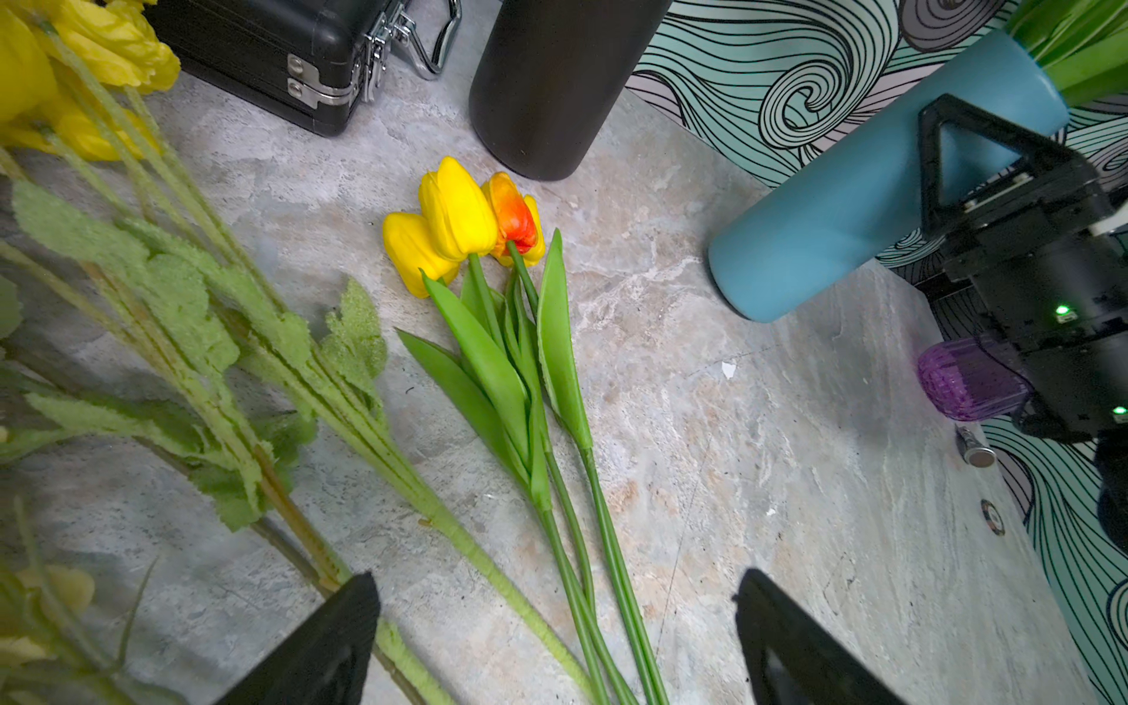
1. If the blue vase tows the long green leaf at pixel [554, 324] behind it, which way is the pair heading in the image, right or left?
right
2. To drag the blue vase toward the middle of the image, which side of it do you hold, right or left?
left
